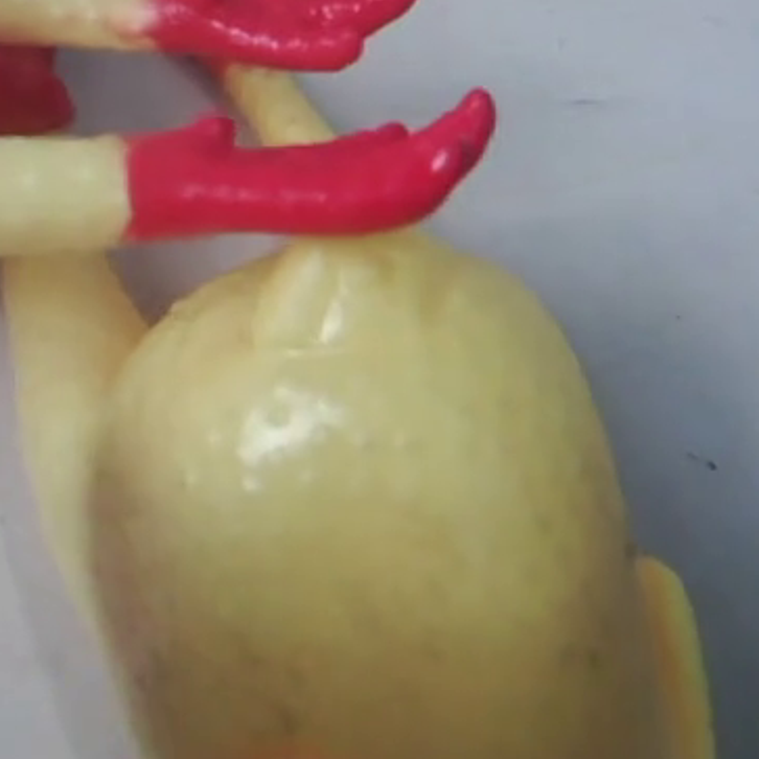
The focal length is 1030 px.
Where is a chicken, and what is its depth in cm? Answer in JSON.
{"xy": [352, 563], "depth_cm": 13.0}
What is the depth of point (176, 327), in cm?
14.9
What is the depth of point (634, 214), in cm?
25.5
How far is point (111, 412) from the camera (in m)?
0.150
